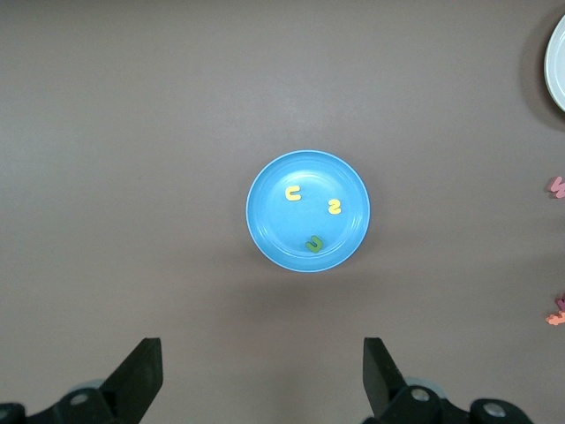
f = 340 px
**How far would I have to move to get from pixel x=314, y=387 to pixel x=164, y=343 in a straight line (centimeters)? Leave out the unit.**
28.3

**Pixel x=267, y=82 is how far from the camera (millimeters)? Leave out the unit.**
546

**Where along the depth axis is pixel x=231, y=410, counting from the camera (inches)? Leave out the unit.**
24.8

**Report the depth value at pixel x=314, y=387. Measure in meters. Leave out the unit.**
0.616

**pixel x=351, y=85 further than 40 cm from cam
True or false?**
True.

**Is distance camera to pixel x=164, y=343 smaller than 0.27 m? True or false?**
False.

